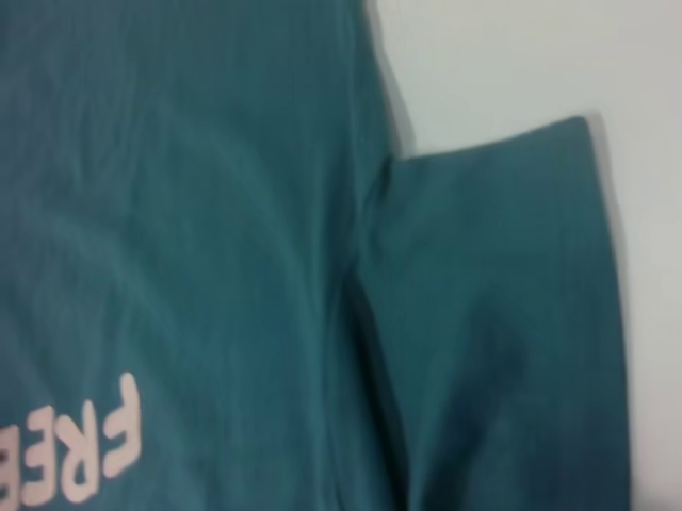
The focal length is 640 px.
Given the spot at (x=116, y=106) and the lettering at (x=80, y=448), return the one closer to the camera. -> lettering at (x=80, y=448)
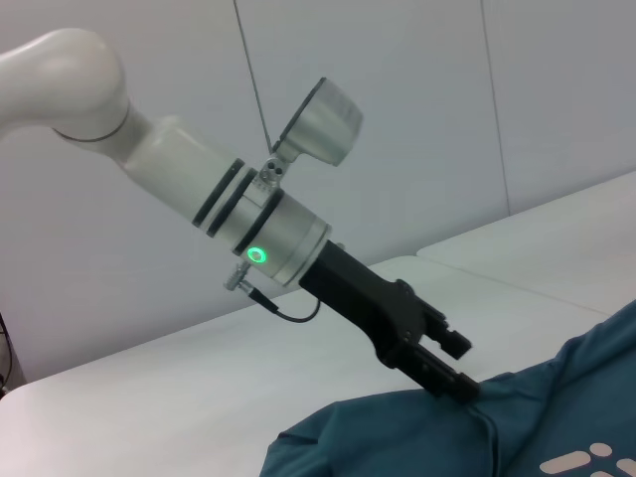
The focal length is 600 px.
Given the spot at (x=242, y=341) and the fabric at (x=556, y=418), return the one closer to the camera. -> fabric at (x=556, y=418)
